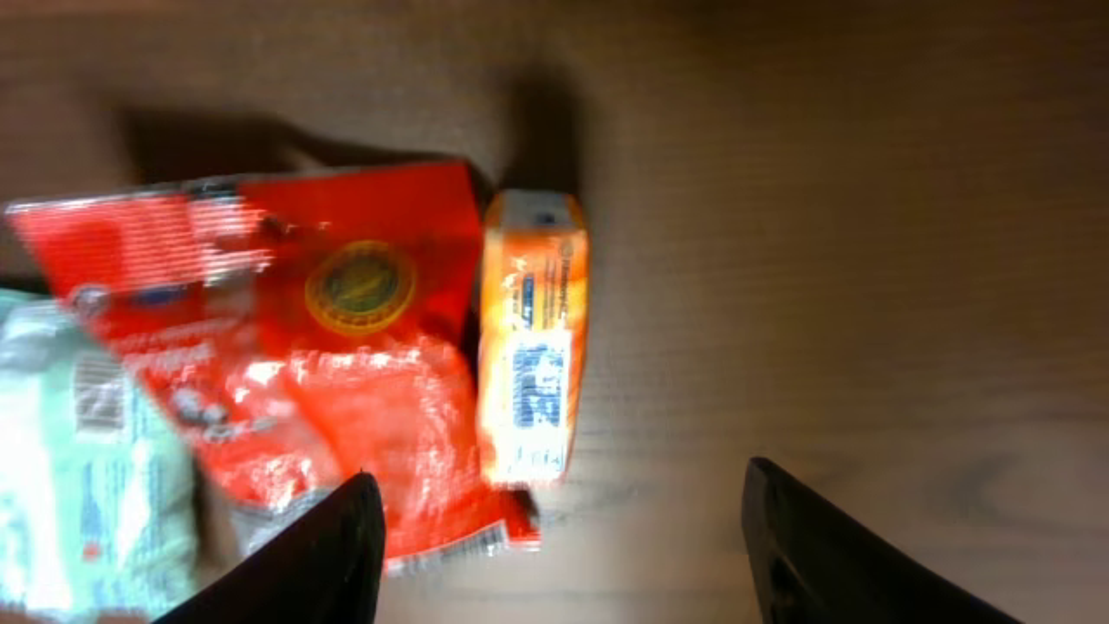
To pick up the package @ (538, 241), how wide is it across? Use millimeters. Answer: About 27 mm
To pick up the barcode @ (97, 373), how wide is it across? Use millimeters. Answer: About 14 mm
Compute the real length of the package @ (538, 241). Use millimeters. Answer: About 81 mm
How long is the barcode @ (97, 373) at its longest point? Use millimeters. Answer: About 26 mm
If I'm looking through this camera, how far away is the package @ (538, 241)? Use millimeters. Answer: About 135 mm
